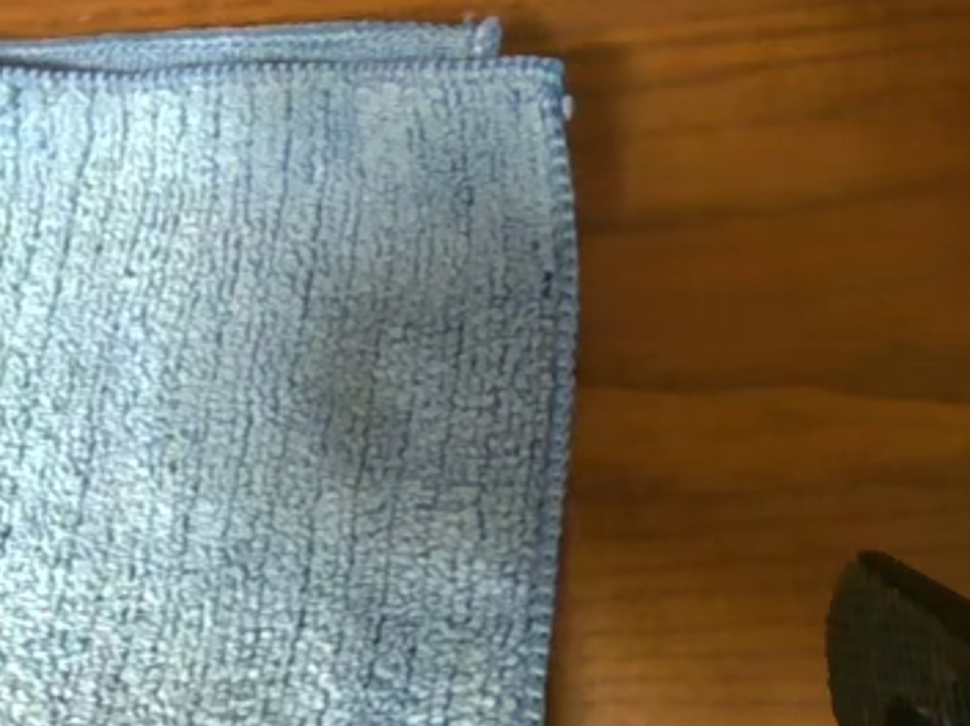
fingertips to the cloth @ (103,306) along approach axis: 8.9 centimetres.
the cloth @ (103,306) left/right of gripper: Left.
